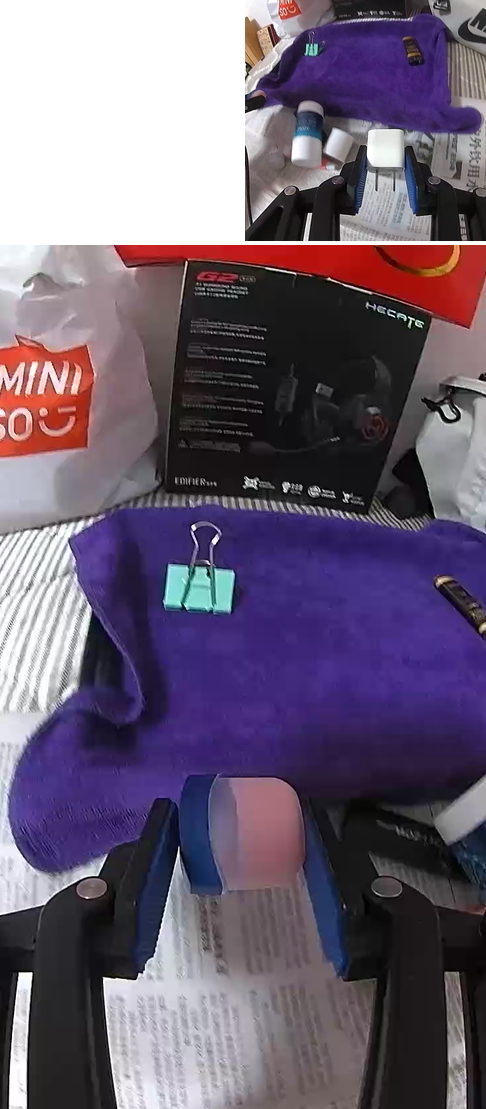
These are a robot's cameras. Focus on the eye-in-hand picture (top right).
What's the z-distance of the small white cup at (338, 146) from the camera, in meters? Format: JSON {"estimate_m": 0.167}
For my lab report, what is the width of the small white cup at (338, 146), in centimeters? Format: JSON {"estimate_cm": 2.8}
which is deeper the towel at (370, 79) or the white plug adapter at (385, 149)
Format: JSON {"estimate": "towel"}
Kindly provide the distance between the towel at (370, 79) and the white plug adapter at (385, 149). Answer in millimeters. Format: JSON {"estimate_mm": 158}
